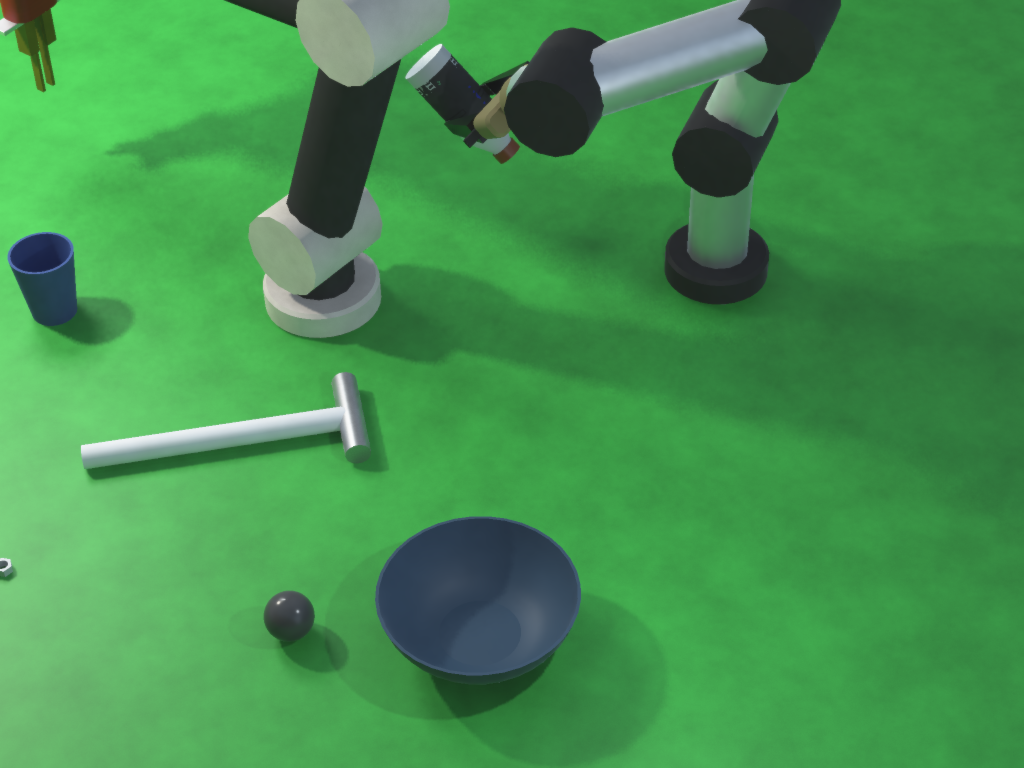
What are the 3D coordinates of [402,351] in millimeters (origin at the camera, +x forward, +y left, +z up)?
(2084, 119, 35)

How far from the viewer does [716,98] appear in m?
1.983

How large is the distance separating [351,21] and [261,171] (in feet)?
1.982

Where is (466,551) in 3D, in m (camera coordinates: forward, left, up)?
(1.833, 0.044, -0.161)

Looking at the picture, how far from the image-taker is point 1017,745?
170.0 centimetres

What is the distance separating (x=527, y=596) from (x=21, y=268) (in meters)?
0.709

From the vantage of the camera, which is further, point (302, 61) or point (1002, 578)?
point (302, 61)

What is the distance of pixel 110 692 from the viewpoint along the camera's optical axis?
5.772ft

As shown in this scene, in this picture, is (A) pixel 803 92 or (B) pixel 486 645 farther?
(A) pixel 803 92

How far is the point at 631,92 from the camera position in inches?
73.58

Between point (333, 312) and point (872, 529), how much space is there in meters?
0.624

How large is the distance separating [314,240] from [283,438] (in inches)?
8.38

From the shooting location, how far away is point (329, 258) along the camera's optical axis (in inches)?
80.04

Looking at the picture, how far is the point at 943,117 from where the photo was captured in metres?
2.375

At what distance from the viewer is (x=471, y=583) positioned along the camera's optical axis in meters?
1.833

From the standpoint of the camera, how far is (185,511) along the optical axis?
1.920 meters

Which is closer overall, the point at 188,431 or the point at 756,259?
the point at 188,431
